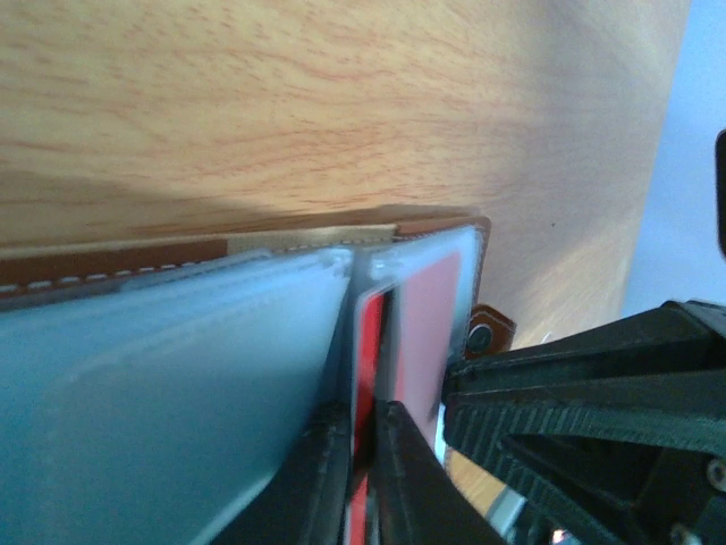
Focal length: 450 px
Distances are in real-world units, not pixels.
Calculate the distance from point (200,388) to point (92,51).
4.3 cm.

how far away is point (92,51) from the camera in this shot
5.1 cm.

Depth estimate for the table near (339,91), please.
8.4 cm.

